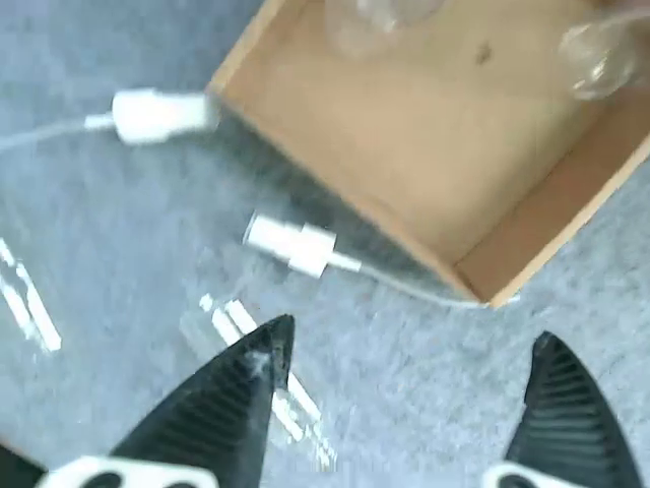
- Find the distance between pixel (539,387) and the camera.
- Pixel (539,387) sits about 98 mm away.
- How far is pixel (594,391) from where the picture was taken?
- The camera is 93 mm from pixel (594,391).
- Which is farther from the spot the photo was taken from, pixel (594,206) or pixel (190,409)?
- Pixel (594,206) is the more distant one.
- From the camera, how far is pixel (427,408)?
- Approximately 258 mm.
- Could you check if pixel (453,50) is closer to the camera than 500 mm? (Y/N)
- Y
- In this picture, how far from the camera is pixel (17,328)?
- About 239 mm from the camera.
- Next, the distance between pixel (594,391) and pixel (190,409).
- About 81 mm, straight-line.
